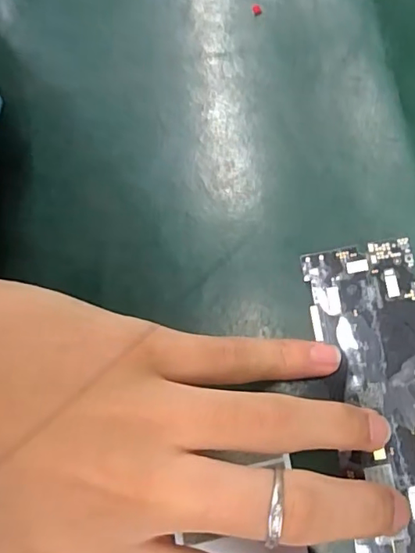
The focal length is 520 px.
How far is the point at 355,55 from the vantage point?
0.23 m

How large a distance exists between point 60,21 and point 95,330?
170mm

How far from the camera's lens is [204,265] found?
218 millimetres

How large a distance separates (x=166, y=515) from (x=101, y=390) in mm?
39

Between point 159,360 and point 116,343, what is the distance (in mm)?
14

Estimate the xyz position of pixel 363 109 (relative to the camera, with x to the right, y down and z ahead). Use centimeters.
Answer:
(6.9, -7.4, 22.2)

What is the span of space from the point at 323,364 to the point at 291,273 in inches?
1.59

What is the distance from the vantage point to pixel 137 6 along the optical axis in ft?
0.83

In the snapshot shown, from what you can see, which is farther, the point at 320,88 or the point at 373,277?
the point at 320,88

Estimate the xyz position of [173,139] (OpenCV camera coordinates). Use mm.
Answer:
(-13, -60, 235)

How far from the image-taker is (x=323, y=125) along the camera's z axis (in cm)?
22.5

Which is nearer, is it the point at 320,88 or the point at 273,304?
the point at 273,304

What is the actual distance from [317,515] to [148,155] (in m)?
0.16

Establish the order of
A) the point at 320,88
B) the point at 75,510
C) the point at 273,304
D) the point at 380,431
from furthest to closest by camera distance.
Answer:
1. the point at 320,88
2. the point at 273,304
3. the point at 380,431
4. the point at 75,510

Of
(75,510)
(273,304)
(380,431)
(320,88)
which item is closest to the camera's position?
(75,510)

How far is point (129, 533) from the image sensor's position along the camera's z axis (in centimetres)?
15.0

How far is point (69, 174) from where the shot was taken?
243mm

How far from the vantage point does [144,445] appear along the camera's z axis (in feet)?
0.50

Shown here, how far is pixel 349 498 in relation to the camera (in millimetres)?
157

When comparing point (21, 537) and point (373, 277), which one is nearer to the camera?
point (21, 537)

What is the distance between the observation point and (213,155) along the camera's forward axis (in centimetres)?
23.2

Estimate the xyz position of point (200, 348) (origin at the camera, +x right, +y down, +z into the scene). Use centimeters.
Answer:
(-0.1, 2.4, 17.7)

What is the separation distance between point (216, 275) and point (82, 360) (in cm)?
7.4
